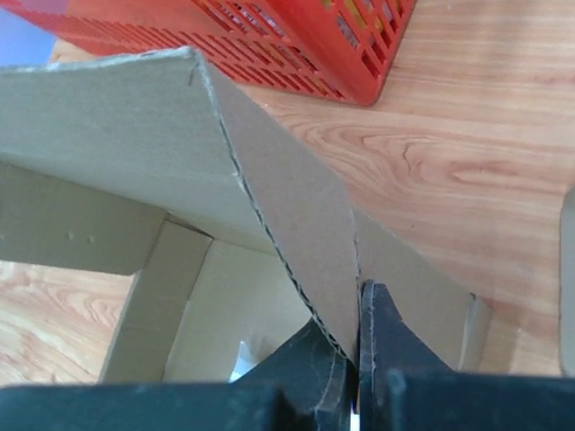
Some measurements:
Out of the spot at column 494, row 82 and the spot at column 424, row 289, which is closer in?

the spot at column 424, row 289

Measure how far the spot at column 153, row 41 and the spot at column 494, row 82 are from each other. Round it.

29 centimeters

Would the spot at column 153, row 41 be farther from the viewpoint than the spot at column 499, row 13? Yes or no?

yes

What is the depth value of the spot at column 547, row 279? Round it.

31 centimeters

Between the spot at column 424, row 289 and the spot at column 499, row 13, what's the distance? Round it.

27 centimeters

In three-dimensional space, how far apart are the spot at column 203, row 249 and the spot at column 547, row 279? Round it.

28 centimeters

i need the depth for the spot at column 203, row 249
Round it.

45 centimeters

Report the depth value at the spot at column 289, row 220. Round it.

10 centimeters

